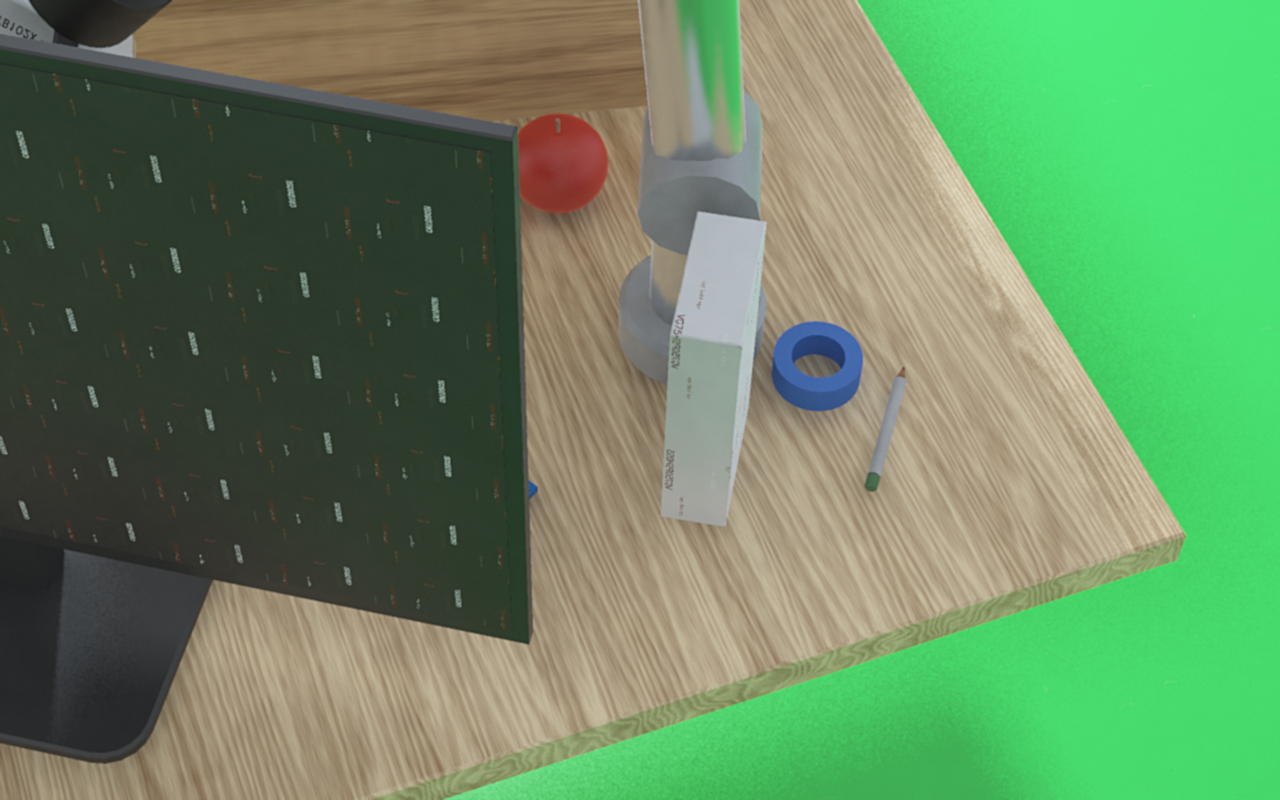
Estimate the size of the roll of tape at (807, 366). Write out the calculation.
Physical size ≈ 5.2 cm
Edge pixels: (772, 366), (861, 366)
Size in pixels = 861 - 772 = 89 px
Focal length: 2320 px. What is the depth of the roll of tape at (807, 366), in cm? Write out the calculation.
Distance from the camera = focal length × physical size / size in pixels = 2320 × 5.2 / 89 = 135.6 cm
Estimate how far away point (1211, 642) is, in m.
2.120
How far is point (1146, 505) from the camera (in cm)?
133.1
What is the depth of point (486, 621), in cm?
117.2
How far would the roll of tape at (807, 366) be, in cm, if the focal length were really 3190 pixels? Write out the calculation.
Distance from the camera = focal length × physical size / size in pixels = 3190 × 5.2 / 89 = 186.4 cm
